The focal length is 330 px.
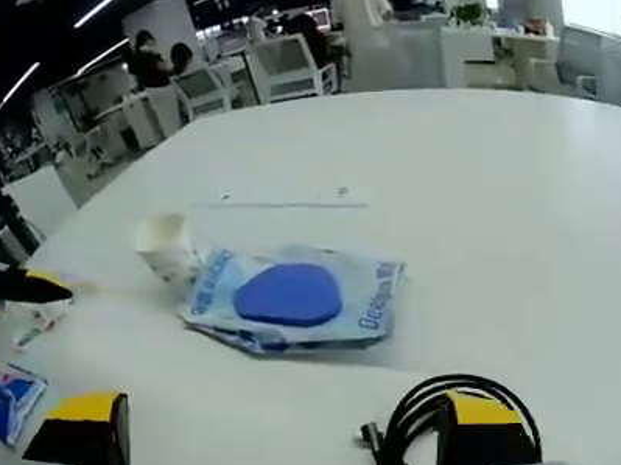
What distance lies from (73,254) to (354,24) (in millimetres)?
2561

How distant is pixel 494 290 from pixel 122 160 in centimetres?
475.5

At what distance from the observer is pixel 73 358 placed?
30.8 cm

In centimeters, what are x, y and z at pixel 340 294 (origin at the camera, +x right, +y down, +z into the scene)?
(2.7, 5.6, 29.3)

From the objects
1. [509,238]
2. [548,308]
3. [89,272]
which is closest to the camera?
[548,308]

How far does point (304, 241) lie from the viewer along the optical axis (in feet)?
1.32

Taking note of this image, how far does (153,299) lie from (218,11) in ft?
11.88

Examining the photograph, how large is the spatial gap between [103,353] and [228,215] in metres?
0.28

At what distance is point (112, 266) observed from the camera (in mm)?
456

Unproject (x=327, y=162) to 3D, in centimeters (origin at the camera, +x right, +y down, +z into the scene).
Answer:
(3.1, -12.2, 56.7)

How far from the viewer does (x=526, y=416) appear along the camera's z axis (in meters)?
0.16

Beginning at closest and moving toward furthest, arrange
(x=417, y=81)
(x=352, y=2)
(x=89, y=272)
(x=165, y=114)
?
(x=89, y=272) < (x=417, y=81) < (x=352, y=2) < (x=165, y=114)

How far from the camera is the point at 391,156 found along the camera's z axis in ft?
1.77

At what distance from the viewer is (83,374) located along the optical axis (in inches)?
11.25

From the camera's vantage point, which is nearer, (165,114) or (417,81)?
(417,81)

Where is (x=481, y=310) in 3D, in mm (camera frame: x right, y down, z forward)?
(158, 68, 266)

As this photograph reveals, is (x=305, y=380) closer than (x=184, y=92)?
Yes

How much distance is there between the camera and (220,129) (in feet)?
3.03

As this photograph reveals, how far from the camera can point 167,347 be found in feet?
1.00

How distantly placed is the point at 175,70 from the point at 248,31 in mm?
992

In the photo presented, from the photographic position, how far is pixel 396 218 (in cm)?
40.0

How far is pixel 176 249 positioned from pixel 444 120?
0.59 m

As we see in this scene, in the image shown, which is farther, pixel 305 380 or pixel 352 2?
pixel 352 2
